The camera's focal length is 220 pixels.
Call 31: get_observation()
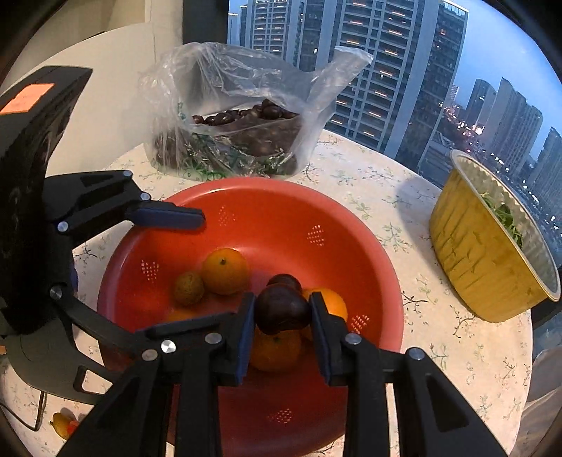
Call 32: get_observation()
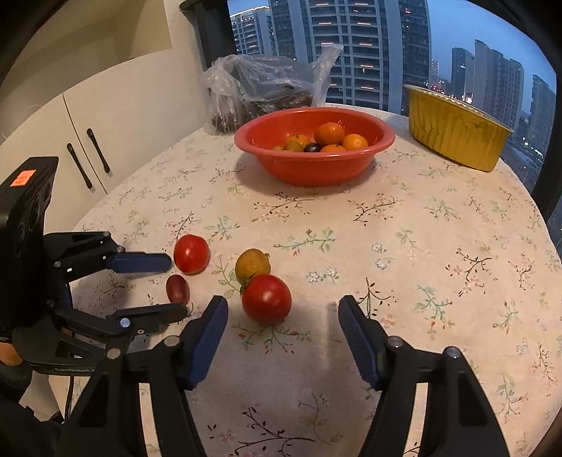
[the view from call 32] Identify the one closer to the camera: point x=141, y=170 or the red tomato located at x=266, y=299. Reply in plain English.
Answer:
The red tomato located at x=266, y=299 is in front.
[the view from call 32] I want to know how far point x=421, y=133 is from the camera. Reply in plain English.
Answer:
I'd estimate 28.8 cm.
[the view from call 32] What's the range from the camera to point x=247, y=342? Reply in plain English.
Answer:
Close to 13.2 cm.
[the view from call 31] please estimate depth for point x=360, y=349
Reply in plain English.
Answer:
Roughly 7.1 cm from the viewpoint.
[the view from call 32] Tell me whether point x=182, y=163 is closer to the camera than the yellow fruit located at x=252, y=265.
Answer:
Nope.
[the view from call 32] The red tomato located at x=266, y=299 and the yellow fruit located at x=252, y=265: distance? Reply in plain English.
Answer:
The distance is about 3.2 cm.
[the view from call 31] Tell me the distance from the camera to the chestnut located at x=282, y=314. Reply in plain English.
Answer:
About 10.7 cm from the camera.
